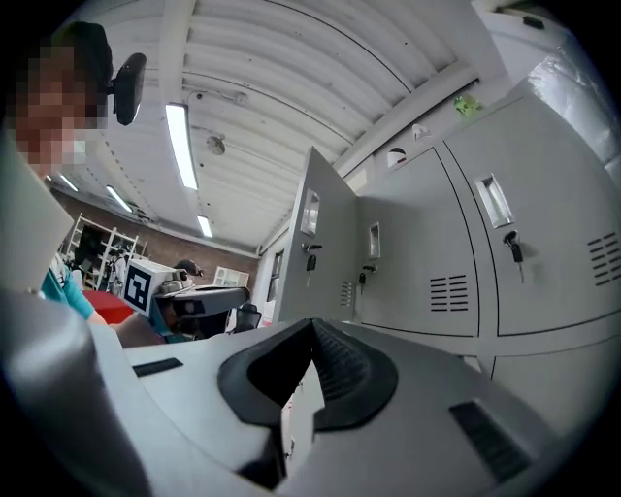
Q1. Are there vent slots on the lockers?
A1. Yes, there are rows of vent slots on the lockers.

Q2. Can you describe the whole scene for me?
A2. A gripper is facing a row of grey metal lockers in a room with a white ribbed ceiling and long strip lights. A person is close by on the left, and shelving and other equipment can be seen further back.

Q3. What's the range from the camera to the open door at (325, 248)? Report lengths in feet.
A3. About 1.1 feet from the camera.

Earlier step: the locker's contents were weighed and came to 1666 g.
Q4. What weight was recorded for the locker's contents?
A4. The recorded weight was 1666 g.

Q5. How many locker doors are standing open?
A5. One

